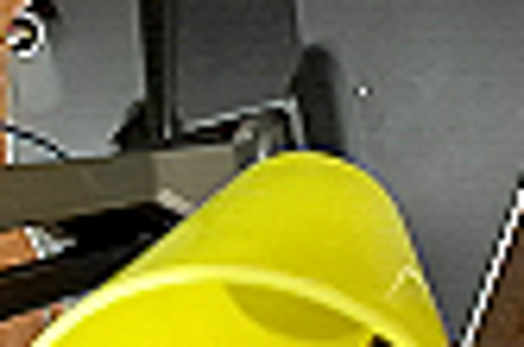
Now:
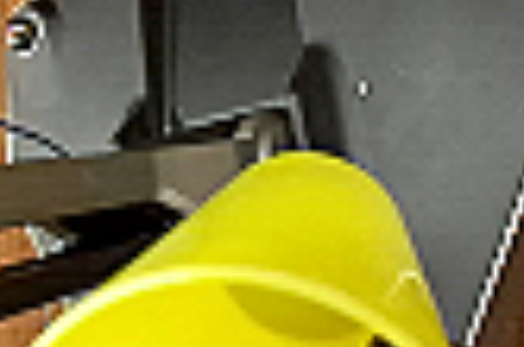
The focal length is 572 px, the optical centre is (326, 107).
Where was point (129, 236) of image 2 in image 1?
on the gripper
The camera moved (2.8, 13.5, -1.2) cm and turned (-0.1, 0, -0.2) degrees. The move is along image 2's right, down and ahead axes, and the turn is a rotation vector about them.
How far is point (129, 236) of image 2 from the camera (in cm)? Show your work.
Match in image 1: it moves with the camera, so can't triangulate
Depth by eye ≈ 35.8 cm
